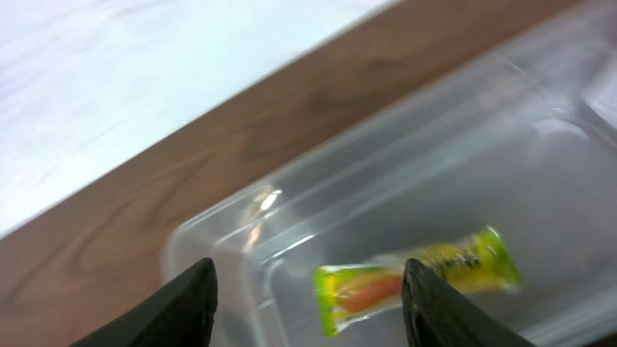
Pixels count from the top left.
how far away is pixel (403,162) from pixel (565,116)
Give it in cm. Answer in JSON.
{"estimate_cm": 13.6}
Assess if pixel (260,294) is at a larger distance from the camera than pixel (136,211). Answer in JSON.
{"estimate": false}
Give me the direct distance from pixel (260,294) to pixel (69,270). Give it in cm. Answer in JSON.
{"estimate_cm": 24.7}
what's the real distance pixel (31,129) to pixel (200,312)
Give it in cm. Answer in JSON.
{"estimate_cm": 35.5}
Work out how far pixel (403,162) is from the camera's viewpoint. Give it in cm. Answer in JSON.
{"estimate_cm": 24.4}
